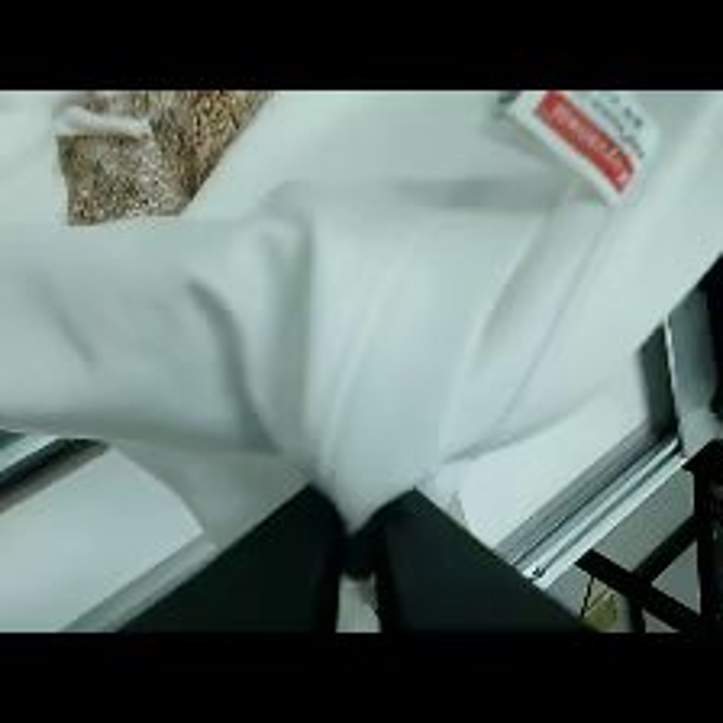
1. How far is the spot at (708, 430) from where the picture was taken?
55.7 centimeters.
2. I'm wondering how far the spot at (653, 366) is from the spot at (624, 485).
8.2 centimeters.
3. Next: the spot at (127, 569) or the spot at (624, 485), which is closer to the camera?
The spot at (127, 569).
